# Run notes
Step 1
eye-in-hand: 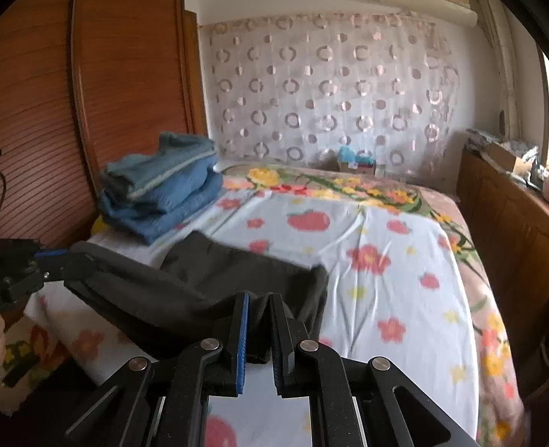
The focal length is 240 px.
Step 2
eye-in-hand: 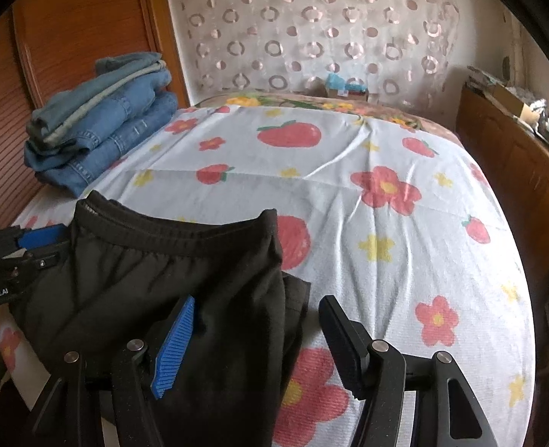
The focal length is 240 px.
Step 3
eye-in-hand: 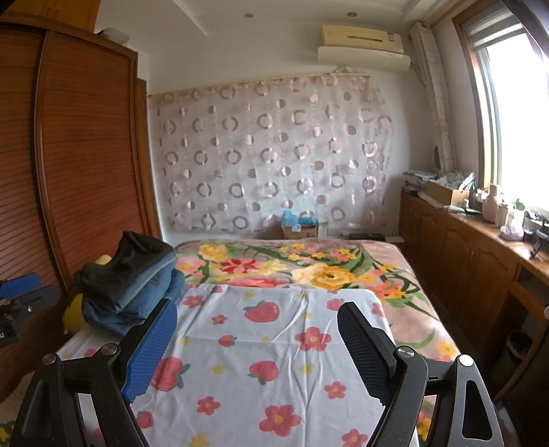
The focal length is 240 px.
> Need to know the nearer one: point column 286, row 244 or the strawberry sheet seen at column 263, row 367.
The strawberry sheet seen at column 263, row 367.
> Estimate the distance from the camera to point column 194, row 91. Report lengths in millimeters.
1905 mm.
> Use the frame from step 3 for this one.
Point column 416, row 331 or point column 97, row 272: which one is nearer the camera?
Point column 97, row 272.
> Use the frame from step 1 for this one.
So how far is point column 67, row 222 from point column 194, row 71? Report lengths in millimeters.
1822 mm.
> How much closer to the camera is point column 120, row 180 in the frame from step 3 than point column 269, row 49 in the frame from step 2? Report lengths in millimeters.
431 mm.
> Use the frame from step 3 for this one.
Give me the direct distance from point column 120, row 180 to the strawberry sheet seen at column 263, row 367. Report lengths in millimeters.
1210 mm.
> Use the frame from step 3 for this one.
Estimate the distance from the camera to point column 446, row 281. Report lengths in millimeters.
1263 mm.
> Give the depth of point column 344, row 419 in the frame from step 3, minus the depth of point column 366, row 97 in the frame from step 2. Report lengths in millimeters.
-1221 mm.
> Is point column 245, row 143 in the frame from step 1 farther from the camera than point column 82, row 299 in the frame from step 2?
Yes.
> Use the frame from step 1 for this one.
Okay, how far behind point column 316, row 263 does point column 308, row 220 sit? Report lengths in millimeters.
104 mm.
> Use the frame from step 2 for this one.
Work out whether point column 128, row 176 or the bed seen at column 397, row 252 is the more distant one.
Point column 128, row 176.
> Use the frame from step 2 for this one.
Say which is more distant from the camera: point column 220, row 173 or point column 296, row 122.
Point column 296, row 122.
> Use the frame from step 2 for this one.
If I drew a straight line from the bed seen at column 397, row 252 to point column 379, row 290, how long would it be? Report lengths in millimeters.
35 mm.
